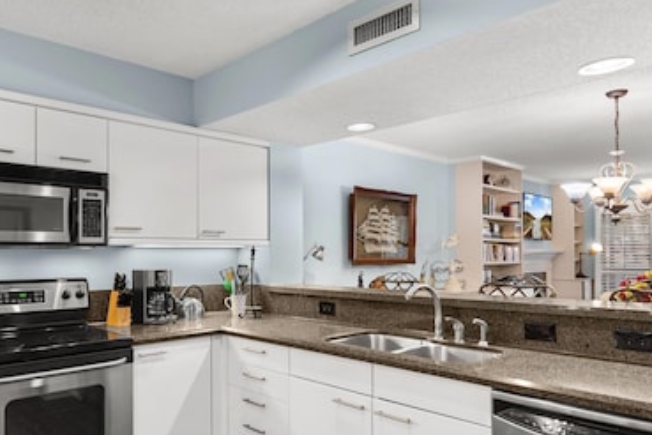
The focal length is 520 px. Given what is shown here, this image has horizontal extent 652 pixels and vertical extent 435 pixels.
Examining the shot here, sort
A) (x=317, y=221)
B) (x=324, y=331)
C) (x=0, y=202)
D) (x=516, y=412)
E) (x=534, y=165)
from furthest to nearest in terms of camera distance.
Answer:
(x=534, y=165), (x=317, y=221), (x=324, y=331), (x=0, y=202), (x=516, y=412)

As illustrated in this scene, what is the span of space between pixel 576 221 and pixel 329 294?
22.7 ft

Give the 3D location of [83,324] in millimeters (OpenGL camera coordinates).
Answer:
(-1355, -598, -2732)

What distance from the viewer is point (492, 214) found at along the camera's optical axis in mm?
6818

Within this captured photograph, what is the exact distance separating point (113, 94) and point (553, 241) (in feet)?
24.2

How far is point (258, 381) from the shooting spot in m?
2.66

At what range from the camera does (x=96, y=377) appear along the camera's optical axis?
2266 mm

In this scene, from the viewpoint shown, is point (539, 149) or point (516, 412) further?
point (539, 149)

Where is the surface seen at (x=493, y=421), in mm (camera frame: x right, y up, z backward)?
(558, -698, -1837)

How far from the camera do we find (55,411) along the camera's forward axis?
2.13 metres

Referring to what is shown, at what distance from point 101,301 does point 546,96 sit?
11.3 ft

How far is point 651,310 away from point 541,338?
0.41 metres

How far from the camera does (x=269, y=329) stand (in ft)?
9.24

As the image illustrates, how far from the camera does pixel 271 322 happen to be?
3.13m

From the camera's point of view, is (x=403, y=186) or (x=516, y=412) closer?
(x=516, y=412)

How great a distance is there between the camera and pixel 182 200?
3.10 m

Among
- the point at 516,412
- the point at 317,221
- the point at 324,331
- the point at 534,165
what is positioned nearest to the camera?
the point at 516,412

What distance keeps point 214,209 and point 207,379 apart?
1067 mm

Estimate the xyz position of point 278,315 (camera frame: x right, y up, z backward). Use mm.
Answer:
(-334, -668, -3490)

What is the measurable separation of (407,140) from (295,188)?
1.90 metres

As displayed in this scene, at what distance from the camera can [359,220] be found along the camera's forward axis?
518cm

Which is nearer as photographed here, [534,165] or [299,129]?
[299,129]

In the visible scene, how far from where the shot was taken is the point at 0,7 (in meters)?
2.36
